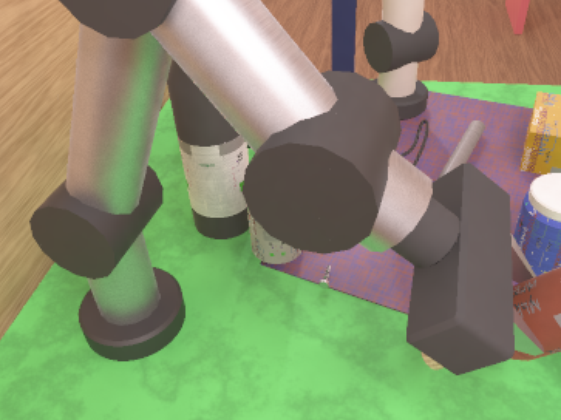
The spot at pixel (130, 227) is at a depth of 54 centimeters.
The box at (552, 135) appears at a camera distance of 80 centimeters.
Seen from the camera, the jar at (558, 221) lies at a depth of 62 centimeters.
Along the camera's viewing axis, the spot at pixel (323, 204) is 37 centimeters out.
The spot at pixel (376, 142) is at a depth of 37 centimeters.
The direct distance between the jar at (558, 221) and the box at (552, 135) works out to 23 centimeters.
The range from the camera to the spot at pixel (554, 167) is 83 centimeters.
The spot at pixel (68, 301) is more remote from the camera than the spot at pixel (122, 297) by 11 centimeters.
